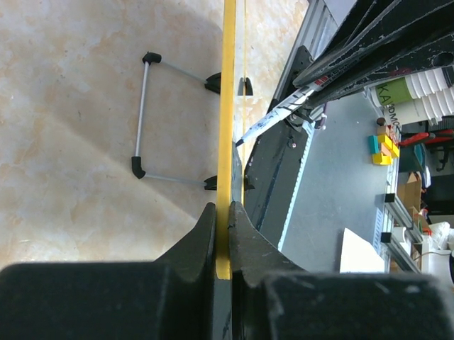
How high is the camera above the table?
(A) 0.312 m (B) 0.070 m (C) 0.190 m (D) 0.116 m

A

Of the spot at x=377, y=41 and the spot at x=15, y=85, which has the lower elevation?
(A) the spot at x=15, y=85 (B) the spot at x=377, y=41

A

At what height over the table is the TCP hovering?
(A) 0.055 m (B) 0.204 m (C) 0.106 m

B

